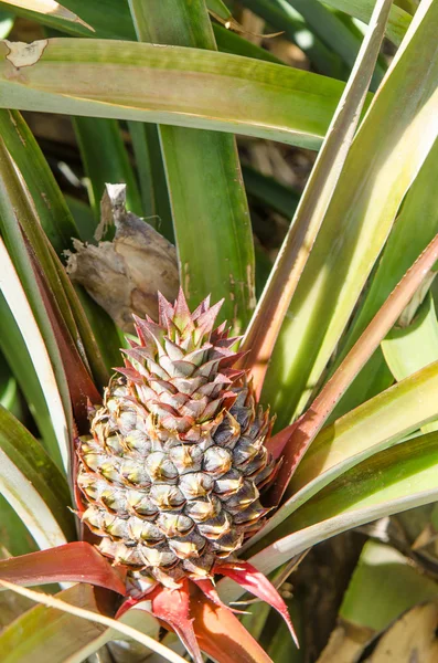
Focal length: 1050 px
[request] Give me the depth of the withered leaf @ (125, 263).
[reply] about 725 millimeters
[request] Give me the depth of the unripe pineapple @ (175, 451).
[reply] about 582 millimeters
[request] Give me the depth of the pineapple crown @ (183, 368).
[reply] about 577 millimeters
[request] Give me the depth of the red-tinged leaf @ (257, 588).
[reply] about 601 millimeters
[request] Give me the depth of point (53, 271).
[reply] about 655 millimeters
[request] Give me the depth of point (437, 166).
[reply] about 674 millimeters
